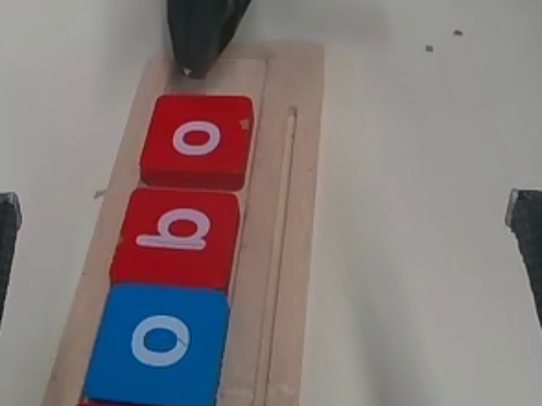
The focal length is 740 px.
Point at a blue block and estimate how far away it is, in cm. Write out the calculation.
Pixel: (163, 333)
Endpoints: (99, 335), (222, 357)
Size in pixels = sqrt((222 - 99)^2 + (357 - 335)^2) = 125 px
Physical size ≈ 3.0 cm
Depth = focal length * physical size / size in pixels = 740 * 3.0 / 125 = 17.8 cm
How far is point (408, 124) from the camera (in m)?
0.224
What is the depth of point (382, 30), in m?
0.254
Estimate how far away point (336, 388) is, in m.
0.173
